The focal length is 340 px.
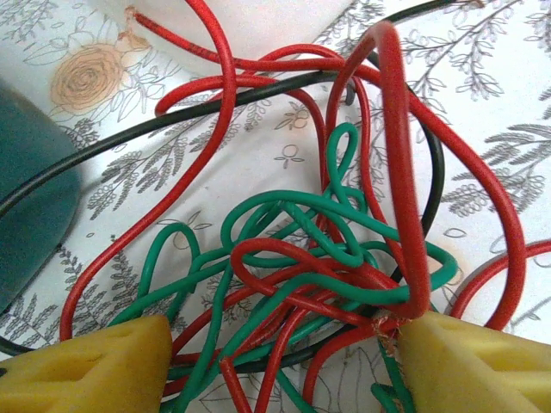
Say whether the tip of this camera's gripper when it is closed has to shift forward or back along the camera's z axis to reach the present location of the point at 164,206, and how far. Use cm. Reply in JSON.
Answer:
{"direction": "forward", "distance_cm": 2.4}

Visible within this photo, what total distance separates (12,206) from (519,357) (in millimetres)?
133

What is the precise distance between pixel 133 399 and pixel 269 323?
0.041 m

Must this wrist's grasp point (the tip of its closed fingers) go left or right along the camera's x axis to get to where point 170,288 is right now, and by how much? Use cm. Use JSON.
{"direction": "left", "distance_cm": 3.6}

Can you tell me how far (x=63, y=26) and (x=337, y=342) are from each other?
0.689ft

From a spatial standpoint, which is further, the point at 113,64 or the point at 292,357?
the point at 113,64

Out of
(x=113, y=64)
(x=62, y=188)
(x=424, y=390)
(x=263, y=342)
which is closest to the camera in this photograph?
(x=424, y=390)

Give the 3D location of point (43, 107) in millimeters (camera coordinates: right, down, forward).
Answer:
(-115, -49, 162)

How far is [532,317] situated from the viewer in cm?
9.7

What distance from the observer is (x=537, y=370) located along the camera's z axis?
62 mm

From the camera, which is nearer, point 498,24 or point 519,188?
point 519,188

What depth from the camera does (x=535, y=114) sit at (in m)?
0.117

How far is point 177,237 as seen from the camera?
12.6cm

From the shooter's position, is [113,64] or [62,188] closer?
[62,188]

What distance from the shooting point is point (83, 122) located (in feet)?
0.506

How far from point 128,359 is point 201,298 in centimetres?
4.7

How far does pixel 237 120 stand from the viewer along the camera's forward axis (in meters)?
0.139

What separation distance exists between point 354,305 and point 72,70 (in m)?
0.174

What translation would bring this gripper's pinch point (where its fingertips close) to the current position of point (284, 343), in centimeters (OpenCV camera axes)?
(0.0, 0.4, 0.1)

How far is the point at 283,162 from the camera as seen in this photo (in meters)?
0.128

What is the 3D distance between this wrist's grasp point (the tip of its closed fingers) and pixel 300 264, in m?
0.019

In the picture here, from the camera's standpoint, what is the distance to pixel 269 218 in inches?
4.50

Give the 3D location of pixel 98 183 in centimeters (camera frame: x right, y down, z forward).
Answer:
(-7.6, -1.0, 14.1)

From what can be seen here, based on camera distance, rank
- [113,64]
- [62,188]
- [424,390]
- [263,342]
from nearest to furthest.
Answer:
1. [424,390]
2. [263,342]
3. [62,188]
4. [113,64]

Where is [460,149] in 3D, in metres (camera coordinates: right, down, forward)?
(0.041, -0.013, 0.075)

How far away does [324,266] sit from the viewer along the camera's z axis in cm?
9.3

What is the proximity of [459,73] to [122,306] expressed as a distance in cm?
15.3
